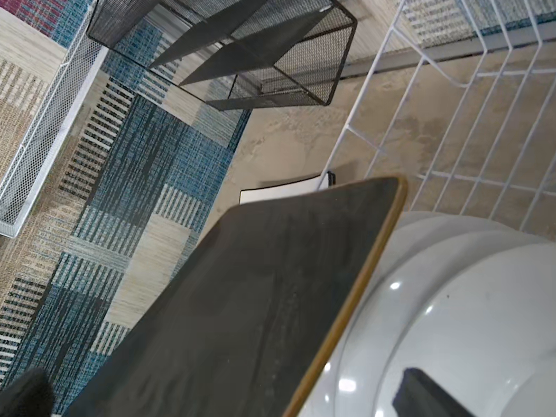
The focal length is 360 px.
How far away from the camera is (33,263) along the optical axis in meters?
0.67

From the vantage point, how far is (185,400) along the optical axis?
17.7cm

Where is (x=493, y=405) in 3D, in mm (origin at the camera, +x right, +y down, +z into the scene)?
(101, 88, 194)

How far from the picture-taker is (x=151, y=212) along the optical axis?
798 millimetres

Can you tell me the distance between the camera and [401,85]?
52.4 centimetres

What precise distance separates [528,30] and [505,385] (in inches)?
15.51

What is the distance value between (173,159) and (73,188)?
226 mm

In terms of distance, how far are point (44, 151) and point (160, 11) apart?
1.161 ft

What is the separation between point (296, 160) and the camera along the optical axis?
63.7cm

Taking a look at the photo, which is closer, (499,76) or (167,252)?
(499,76)

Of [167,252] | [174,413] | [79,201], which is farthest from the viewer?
[167,252]

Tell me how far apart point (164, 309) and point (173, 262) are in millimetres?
615

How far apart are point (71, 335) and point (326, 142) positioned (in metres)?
0.65

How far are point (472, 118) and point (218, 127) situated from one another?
0.57 m

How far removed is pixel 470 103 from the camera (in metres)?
0.44

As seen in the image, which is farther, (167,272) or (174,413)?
(167,272)

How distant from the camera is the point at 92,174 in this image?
0.71 metres

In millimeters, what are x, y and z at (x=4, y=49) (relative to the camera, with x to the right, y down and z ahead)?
(-507, -276, 580)

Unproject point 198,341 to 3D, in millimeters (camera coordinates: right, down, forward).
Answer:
(-46, 71, 204)

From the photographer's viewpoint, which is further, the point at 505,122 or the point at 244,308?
the point at 505,122

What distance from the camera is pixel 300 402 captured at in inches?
5.26

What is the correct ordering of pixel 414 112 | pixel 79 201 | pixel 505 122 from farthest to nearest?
pixel 79 201
pixel 414 112
pixel 505 122

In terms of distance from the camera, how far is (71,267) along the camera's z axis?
712 mm
